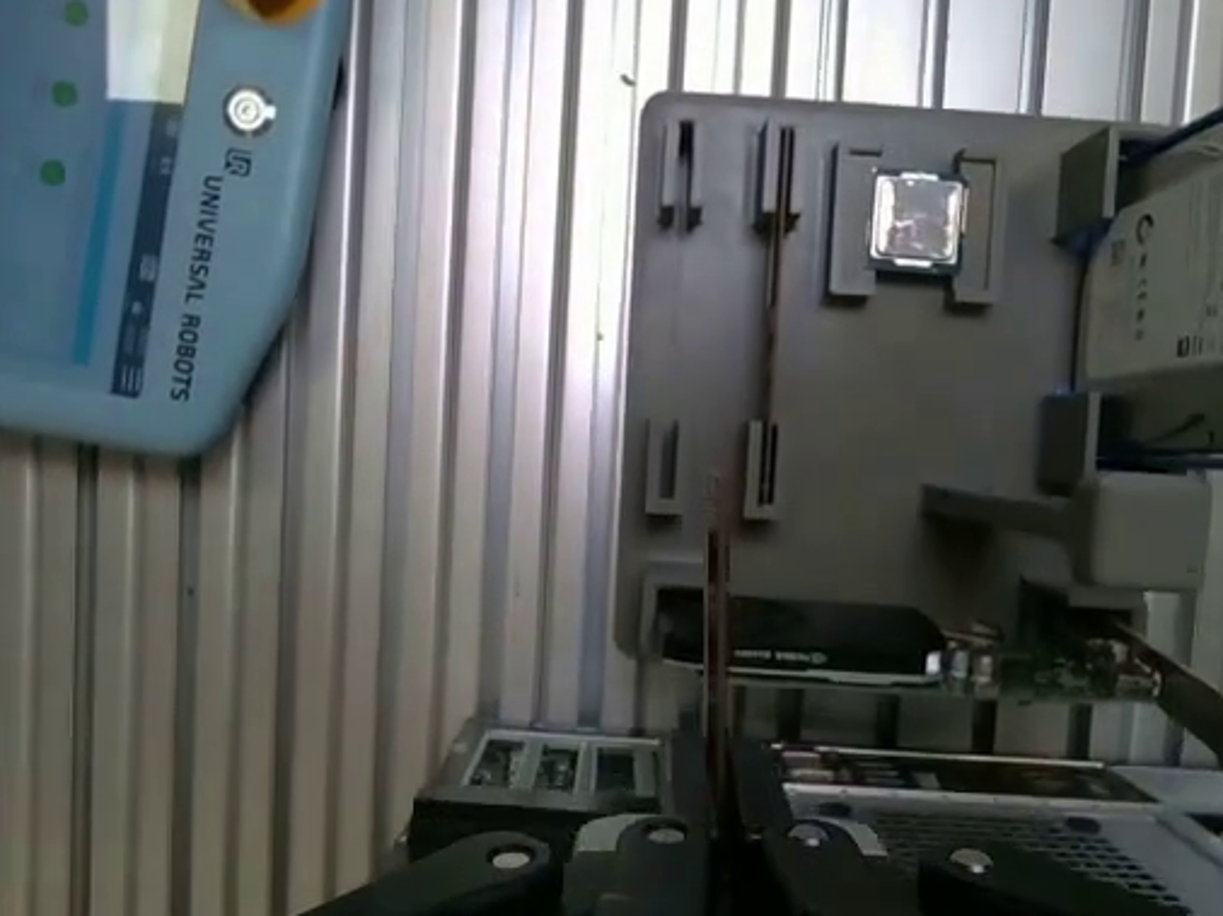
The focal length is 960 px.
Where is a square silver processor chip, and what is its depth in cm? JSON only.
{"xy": [917, 206], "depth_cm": 35.2}
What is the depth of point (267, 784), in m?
0.378
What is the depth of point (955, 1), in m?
0.365
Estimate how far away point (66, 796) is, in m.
0.377
